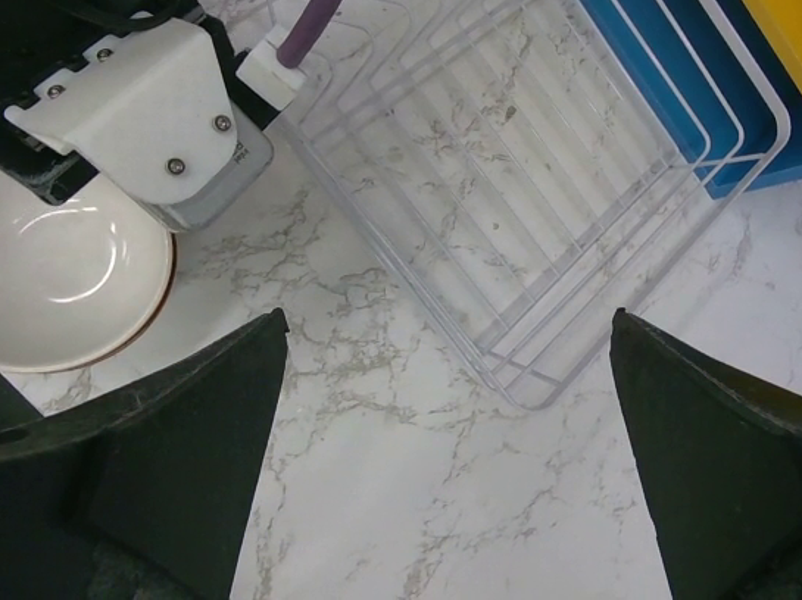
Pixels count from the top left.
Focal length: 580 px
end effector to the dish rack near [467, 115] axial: 30 cm
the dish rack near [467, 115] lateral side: right
